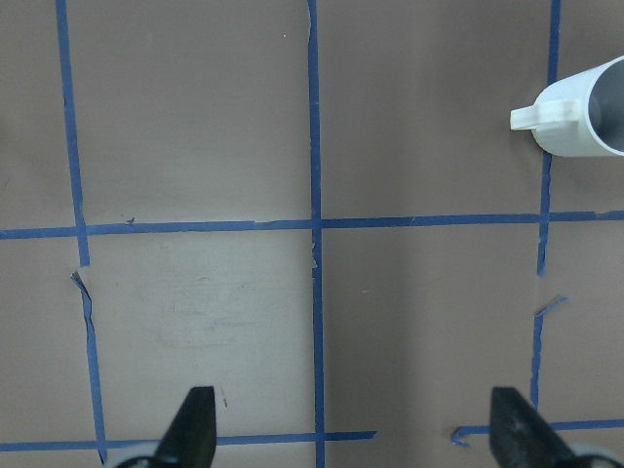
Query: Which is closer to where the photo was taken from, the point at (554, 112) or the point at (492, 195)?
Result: point at (554, 112)
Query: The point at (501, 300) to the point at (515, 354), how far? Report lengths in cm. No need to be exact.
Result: 6
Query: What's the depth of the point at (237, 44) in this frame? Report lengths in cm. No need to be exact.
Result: 44
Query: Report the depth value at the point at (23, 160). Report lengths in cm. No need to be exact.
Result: 45
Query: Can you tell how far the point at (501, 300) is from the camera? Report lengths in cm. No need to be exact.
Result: 49
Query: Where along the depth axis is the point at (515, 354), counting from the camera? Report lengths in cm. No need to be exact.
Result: 50
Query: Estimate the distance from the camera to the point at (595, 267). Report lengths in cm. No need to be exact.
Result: 49
